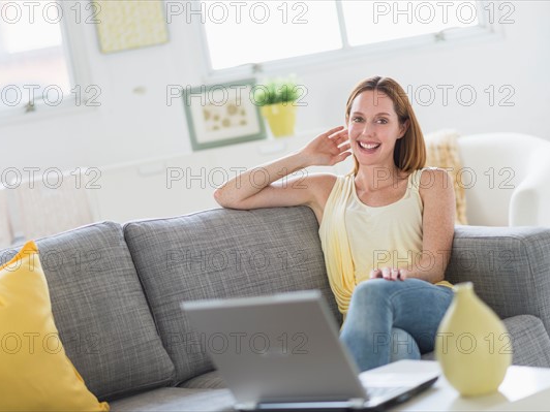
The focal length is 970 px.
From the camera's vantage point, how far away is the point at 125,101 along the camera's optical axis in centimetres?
483

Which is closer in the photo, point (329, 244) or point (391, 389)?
point (391, 389)

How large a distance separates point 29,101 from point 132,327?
8.65ft

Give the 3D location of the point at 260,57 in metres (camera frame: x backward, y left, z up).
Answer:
(-5.09, 0.08, 0.78)

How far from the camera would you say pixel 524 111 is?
5100 millimetres

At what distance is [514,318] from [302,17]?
2.89 meters

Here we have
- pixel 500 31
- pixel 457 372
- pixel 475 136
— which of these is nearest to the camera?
pixel 457 372

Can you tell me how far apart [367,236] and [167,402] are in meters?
0.79

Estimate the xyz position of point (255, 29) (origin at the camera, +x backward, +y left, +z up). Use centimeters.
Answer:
(-509, 10, 93)

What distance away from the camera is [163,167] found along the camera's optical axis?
14.6 ft

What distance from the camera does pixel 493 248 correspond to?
2671 mm

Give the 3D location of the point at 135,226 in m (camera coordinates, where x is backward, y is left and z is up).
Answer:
(-2.67, 0.39, -0.06)

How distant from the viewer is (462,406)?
169cm

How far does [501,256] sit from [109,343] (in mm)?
1080

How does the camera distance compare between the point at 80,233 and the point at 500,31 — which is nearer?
the point at 80,233

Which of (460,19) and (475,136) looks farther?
(460,19)

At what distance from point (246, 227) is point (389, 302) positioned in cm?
62

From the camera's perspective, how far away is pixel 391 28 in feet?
16.8

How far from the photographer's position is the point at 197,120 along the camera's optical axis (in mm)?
4607

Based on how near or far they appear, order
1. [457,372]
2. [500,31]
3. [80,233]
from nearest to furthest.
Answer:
[457,372]
[80,233]
[500,31]

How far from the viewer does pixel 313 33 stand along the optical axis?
511cm

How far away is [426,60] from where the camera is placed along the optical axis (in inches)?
199

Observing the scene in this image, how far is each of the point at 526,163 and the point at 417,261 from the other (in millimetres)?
1374
